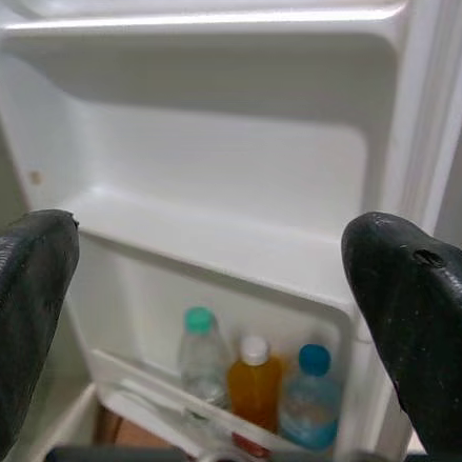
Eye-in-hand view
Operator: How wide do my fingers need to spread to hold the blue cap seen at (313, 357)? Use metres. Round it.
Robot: Around 0.03 metres, I'd say.
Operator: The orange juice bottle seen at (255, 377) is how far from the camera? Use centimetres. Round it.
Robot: 48 centimetres.
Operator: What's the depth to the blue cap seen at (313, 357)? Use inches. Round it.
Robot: The blue cap seen at (313, 357) sits about 17 inches away.
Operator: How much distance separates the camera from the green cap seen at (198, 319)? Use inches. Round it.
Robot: The green cap seen at (198, 319) sits about 21 inches away.
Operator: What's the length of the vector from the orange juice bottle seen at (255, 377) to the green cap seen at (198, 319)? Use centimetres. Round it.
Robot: It comes to 10 centimetres.
